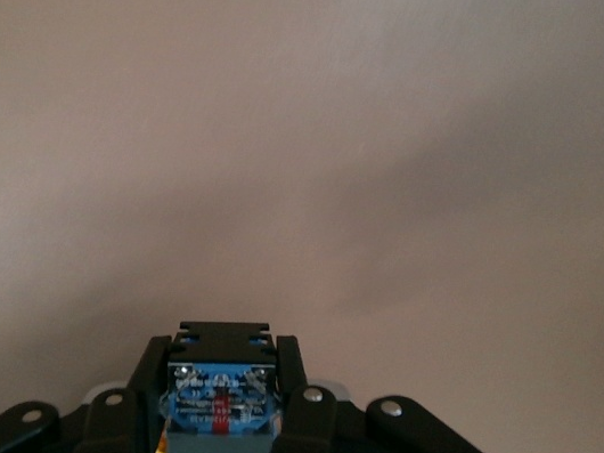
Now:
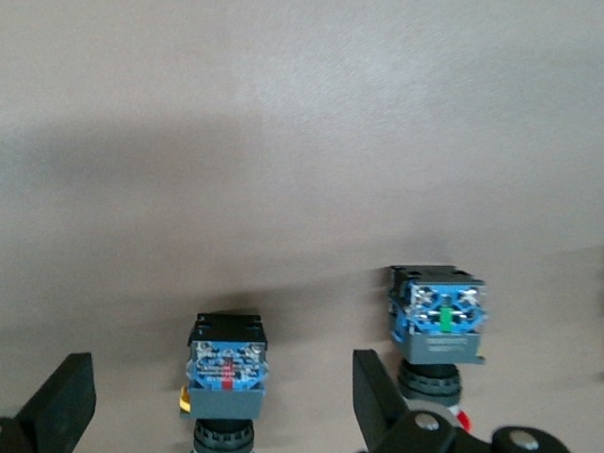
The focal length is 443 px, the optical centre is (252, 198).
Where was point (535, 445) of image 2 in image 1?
on the gripper
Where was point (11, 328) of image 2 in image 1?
[447, 51]
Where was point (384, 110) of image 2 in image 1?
out of view
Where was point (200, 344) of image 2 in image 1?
moved
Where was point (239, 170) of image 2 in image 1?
out of view
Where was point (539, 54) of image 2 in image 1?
out of view
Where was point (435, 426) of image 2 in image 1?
on the gripper
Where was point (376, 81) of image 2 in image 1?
out of view
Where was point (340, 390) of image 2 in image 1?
out of view
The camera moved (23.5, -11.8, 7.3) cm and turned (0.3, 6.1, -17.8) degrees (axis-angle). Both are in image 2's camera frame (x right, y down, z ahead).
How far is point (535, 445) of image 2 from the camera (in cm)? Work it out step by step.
In image 1: it moves with the camera, so can't triangulate
Estimated depth ≈ 9.2 cm
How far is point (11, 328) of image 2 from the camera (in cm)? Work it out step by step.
In image 1: (447, 51)
Lens distortion: small
With the camera's turn undone = (447, 51) rotated by (-0.3, -6.1, 17.8) degrees = (426, 116)
Disparity in x = 426 - 11 = 415 px
Pixels from centre = 426 - 252 = 174 px
Depth = (focal length * move right - pixels from centre * move ahead) / disparity = (443 * 23.5 - 174 * 7.3) / 415 = (10410.5 - 1270.2) / 415 = 9140.3 / 415 = 22.0 cm
